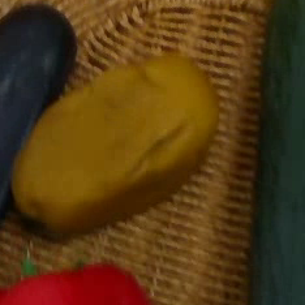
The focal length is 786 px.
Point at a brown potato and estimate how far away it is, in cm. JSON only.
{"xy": [115, 141], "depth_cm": 30.8}
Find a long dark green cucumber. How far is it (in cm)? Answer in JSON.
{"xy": [304, 202], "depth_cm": 28.5}
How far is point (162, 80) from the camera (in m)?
0.308
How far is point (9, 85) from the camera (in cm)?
35.3
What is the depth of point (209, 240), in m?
0.343
